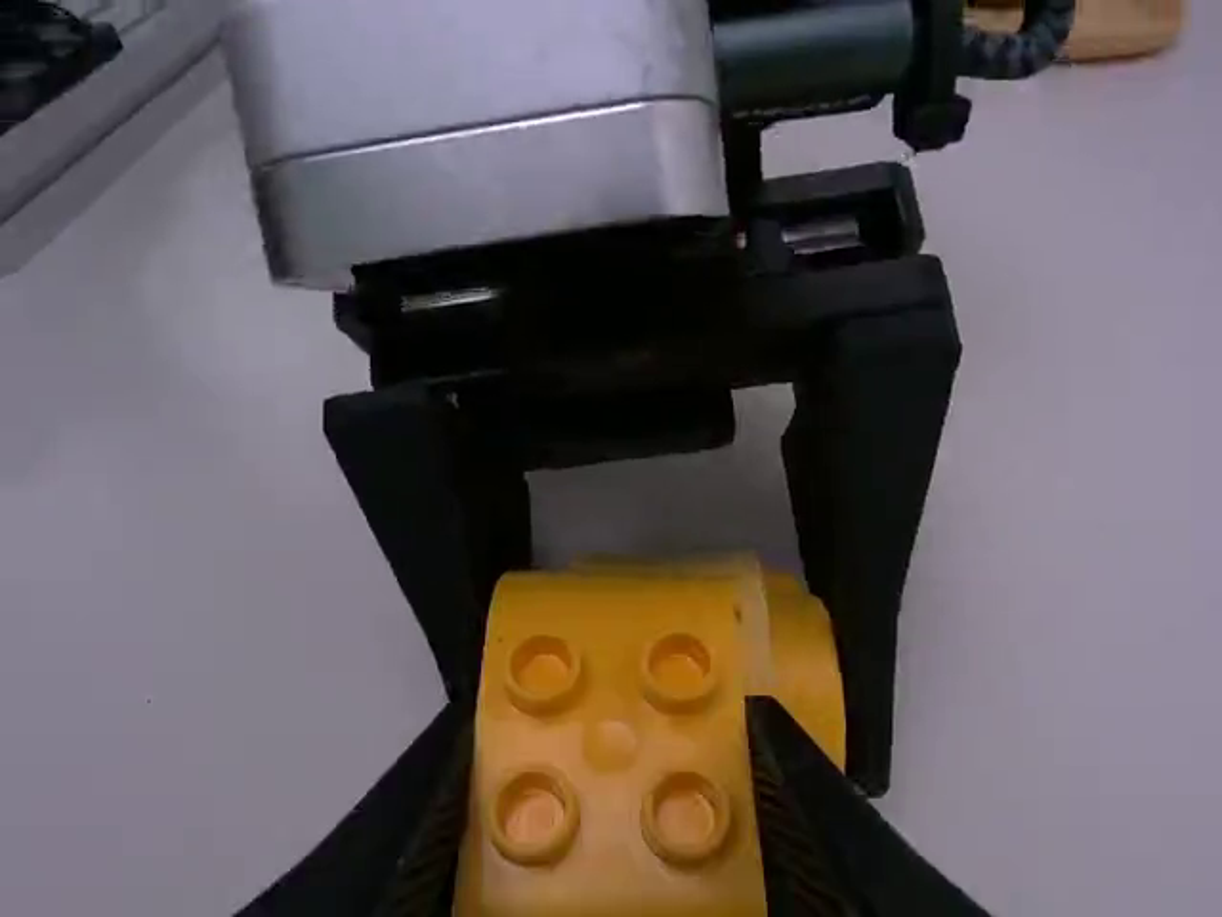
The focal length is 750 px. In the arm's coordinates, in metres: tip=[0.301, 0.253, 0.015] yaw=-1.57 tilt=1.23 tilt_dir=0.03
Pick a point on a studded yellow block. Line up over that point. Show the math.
Studded yellow block: at (611, 747)
Spot straight below the gripper: (618, 742)
Offset right in the picture ≈ 0.000 m
Offset up in the picture ≈ -0.005 m
Picture right, in the arm's axes = (cos(yaw), sin(yaw)) = (cos(-1.57), sin(-1.57)) = (0.001, -1.000)
Picture up, in the arm's axes = (-sin(yaw), cos(yaw)) = (1.000, 0.001)
Move = offset right × picture right + offset up × picture up = 0.000 × (0.001, -1.000) + (-0.005) × (1.000, 0.001) = (-0.005, 0.000) m
Goal = tip + move = (0.301, 0.253) + (-0.005, 0.000) = (0.296, 0.253) m
Distance to move = √((-0.005)² + 0.000²) = 0.005 m
Lined up before the move (within 0.02 m)? 0.005 < 0.02, so yes
